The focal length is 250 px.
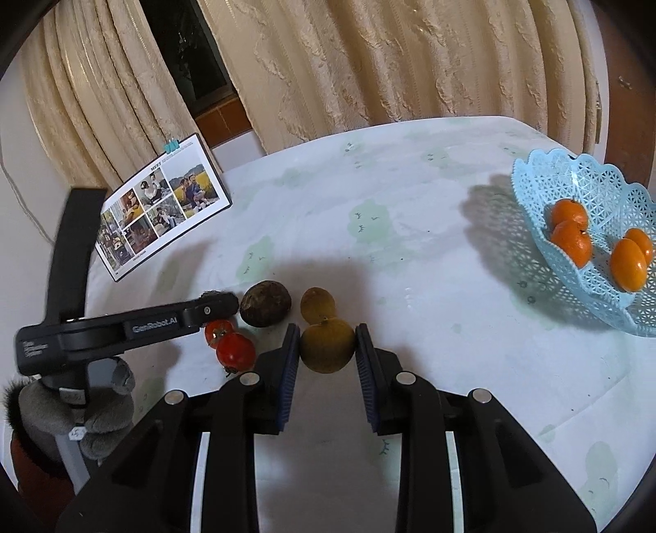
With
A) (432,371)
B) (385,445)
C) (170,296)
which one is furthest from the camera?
(170,296)

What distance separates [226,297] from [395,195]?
0.203 m

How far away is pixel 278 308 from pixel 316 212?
142 mm

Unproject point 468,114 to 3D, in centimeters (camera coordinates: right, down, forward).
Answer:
(44.8, -48.2, 58.3)

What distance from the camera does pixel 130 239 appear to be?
35.8 cm

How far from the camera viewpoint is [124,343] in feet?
0.316

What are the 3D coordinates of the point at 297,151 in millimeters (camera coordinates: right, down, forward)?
(-50, -211, 417)

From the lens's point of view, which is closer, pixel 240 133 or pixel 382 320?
pixel 382 320

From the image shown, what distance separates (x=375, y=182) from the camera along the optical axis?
298mm

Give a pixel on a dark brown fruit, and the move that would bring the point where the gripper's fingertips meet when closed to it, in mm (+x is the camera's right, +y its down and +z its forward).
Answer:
(266, 303), offset (-46, -10, 56)

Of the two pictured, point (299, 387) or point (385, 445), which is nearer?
point (385, 445)

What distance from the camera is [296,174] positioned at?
1.268ft

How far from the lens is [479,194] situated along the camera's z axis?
0.737 feet

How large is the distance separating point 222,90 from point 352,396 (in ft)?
3.028

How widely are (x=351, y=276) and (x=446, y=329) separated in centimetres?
8.8

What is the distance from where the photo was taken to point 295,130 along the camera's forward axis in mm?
620

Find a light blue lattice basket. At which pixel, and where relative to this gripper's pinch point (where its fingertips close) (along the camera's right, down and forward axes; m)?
(533, 192), offset (0.188, -0.105, 0.034)

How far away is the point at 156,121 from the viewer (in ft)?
1.608

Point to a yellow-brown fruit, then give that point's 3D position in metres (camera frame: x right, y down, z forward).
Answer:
(327, 346), at (0.001, 0.035, 0.110)

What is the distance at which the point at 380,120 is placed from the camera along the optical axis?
0.578 metres

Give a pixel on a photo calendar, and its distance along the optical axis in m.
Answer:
(164,205), 0.358 m
